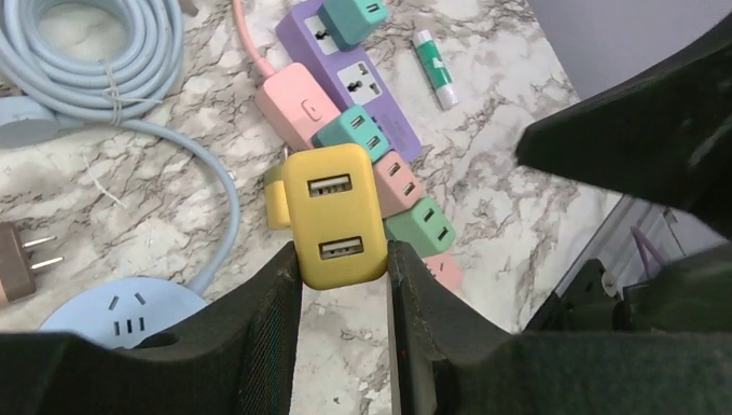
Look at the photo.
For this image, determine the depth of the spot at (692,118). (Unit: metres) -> 0.155 m.
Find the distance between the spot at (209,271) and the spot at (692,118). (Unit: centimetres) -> 27.2 cm.
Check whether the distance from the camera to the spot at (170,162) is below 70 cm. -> Yep.
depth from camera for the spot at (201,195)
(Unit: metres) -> 0.328 m.
